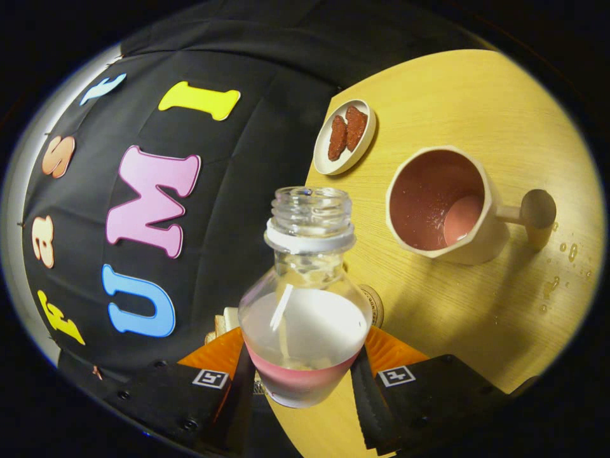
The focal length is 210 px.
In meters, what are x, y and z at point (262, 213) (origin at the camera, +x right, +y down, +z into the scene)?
(-0.132, -0.057, 0.643)

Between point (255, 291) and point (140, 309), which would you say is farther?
point (140, 309)

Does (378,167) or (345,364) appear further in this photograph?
(378,167)

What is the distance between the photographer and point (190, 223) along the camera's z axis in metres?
0.567

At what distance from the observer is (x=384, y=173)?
1.067 ft

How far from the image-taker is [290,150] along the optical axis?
26.02 inches

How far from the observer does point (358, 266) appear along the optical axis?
327mm

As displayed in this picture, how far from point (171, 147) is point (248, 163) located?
10.71 inches

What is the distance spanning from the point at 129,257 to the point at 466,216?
2.675 ft

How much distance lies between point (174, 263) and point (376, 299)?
0.586 meters

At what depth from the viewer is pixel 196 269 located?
58.0cm

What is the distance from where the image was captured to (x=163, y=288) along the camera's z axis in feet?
1.774

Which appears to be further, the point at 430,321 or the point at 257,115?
the point at 257,115

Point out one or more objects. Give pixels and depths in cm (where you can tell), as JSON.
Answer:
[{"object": "wooden table", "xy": [465, 305], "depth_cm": 15.0}, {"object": "beige cup", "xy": [446, 203]}, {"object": "small oval dish", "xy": [345, 137], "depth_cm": 43.2}, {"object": "round wooden coaster", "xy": [374, 304]}]

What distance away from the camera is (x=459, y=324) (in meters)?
0.147

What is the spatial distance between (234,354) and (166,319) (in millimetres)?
688

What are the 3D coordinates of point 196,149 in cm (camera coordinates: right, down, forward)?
(-34.1, -29.1, 55.2)

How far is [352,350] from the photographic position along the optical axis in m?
0.080
